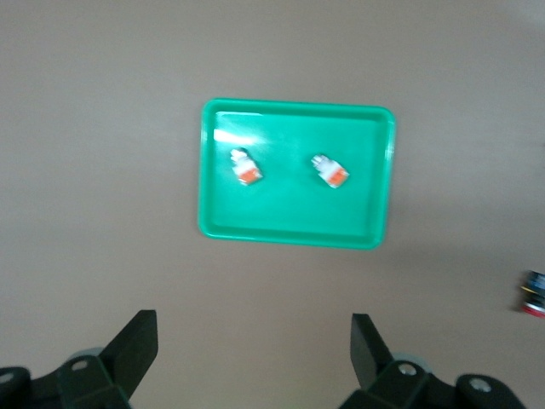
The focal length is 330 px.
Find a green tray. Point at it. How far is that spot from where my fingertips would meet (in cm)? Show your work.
Where the fingertips would meet: at (254, 333), depth ≈ 16.4 cm
Green tray: at (290, 208), depth ≈ 62.2 cm
Ahead = object depth - fingertip depth = 62.2 - 16.4 = 45.8 cm
Right of the fingertips ≈ 4.0 cm
Down from the fingertips ≈ -6.2 cm
Total distance = sqrt(ahead^2 + right^2 + down^2) = sqrt(45.8^2 + 4.0^2 + (-6.2)^2) = 46.4 cm
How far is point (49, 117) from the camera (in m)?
0.616
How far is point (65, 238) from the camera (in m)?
0.647
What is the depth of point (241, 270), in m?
0.642
